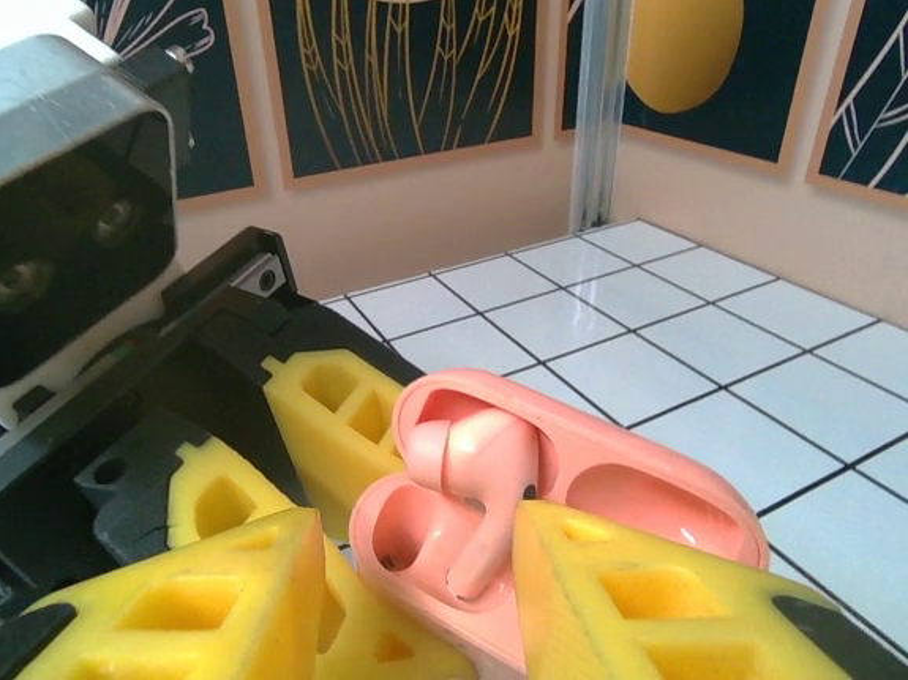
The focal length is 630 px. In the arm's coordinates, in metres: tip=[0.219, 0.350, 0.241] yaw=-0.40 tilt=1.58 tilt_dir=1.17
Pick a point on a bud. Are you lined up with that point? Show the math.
Bud: pixel (479, 467)
Spot straight below the gripper: (419, 608)
Error right in the image ≈ 0.010 m
Error up in the image ≈ 0.010 m
Image right, in the arm's axes = (cos(yaw), sin(yaw)) = (cos(-0.40), sin(-0.40)) = (0.921, -0.389)
Image up, in the arm's axes = (-sin(yaw), cos(yaw)) = (0.389, 0.921)
Move = error right × image right + error up × image up = 0.010 × (0.921, -0.389) + 0.010 × (0.389, 0.921) = (0.013, 0.005) m
Target = tip + move = (0.219, 0.350) + (0.013, 0.005) = (0.232, 0.355) m
Distance to move = √(0.013² + 0.005²) = 0.014 m
Lined up (within 0.02 m)? 0.014 < 0.02, so yes
